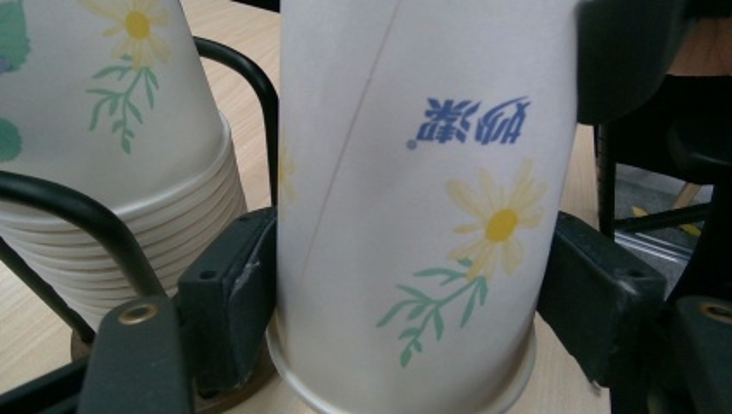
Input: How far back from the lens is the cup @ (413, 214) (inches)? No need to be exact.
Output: about 2 inches
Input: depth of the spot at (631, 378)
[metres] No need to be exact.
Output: about 0.06 metres
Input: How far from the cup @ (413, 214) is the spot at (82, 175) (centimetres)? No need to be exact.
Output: about 8 centimetres
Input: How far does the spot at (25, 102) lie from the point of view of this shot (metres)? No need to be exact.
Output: about 0.08 metres
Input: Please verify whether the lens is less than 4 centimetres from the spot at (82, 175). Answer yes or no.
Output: no
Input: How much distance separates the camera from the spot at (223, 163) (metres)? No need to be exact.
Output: about 0.12 metres
